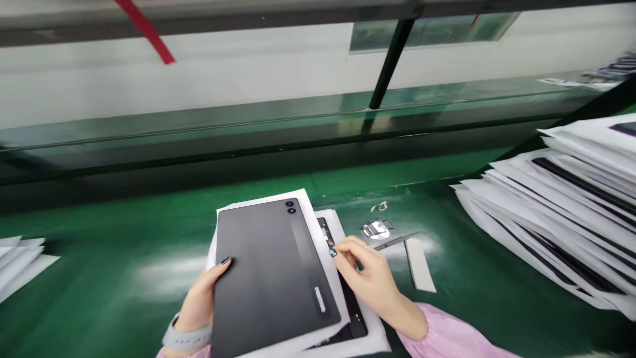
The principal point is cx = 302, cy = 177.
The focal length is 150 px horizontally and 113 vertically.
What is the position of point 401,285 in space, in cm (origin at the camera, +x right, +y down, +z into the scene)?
(18.2, 26.4, 28.4)

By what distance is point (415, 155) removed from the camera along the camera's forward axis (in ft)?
2.550

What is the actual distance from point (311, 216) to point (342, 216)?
0.125 m

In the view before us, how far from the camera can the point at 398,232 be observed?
35.2 centimetres

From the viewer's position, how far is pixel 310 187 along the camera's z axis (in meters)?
0.464

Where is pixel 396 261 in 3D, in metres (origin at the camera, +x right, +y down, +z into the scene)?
(0.192, 0.226, 0.315)

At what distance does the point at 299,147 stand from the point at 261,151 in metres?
0.155

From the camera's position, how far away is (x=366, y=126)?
985mm

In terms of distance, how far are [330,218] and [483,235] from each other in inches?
13.80

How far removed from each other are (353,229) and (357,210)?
61 millimetres

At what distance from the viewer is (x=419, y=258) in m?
0.308

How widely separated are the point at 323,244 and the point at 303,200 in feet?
0.362

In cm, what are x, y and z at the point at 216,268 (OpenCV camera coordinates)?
(-12.4, 17.3, 22.2)

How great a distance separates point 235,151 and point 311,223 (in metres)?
0.500

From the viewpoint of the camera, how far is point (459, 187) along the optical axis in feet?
1.342

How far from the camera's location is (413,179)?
0.470 metres

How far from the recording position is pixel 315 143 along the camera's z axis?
24.81 inches

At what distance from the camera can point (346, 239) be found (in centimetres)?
24.7
